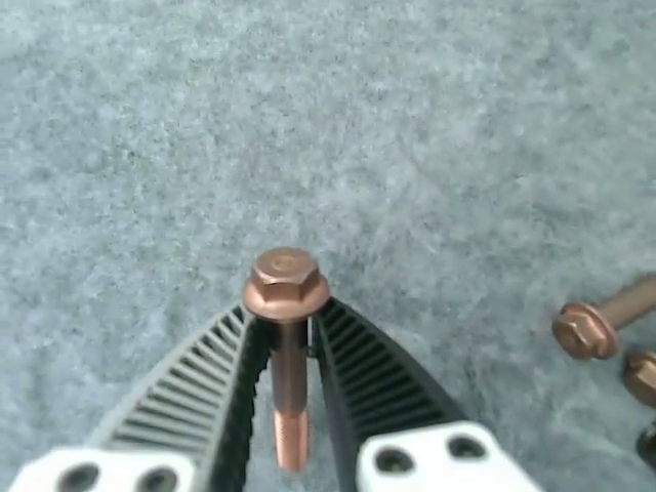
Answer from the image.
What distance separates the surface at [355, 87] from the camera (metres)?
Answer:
0.185
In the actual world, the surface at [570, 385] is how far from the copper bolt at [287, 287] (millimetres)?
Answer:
99
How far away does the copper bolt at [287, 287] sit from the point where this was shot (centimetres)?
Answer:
10.8
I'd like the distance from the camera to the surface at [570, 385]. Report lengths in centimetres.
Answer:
14.5
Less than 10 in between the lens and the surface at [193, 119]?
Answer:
Yes
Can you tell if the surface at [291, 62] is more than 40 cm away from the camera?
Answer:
No
